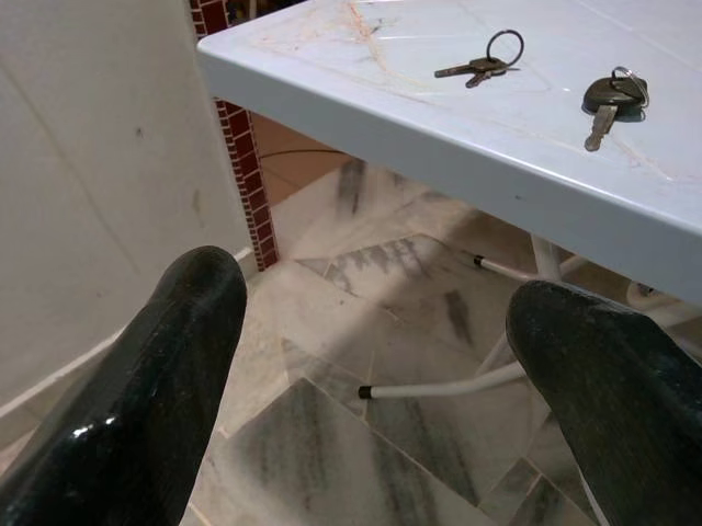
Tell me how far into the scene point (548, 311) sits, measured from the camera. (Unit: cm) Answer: 9.1cm.
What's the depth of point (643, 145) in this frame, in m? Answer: About 0.256m from the camera.
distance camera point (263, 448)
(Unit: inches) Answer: 34.8in.
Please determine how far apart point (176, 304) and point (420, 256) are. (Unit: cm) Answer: About 116.7cm apart.
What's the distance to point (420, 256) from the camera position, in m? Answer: Depth: 1.223m.
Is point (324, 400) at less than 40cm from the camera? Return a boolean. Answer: false
